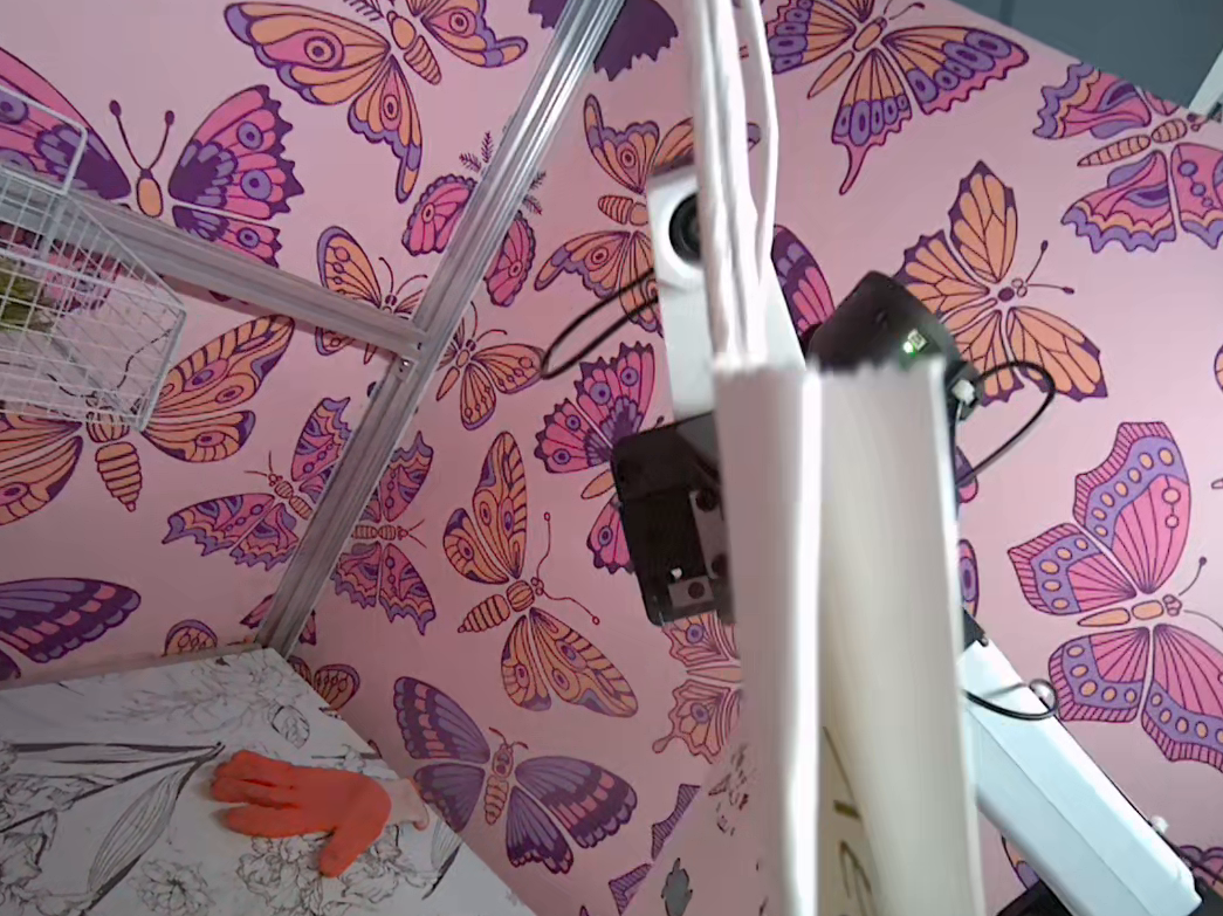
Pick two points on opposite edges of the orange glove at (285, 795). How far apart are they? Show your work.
Actual size ≈ 15.5 cm
Edges: (221, 765), (375, 839)
Size in pixels = √((375 − 221)² + (839 − 765)²) = 171 px
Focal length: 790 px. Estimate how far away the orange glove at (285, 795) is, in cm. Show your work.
Distance from the camera = focal length × actual size ÷ size in pixels = 790 × 15.5 ÷ 171 = 71.6 cm
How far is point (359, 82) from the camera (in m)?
0.692
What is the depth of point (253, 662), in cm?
91.0
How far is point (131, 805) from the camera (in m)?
0.666
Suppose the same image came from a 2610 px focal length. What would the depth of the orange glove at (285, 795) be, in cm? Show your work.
Distance from the camera = focal length × actual size ÷ size in pixels = 2610 × 15.5 ÷ 171 = 236.6 cm
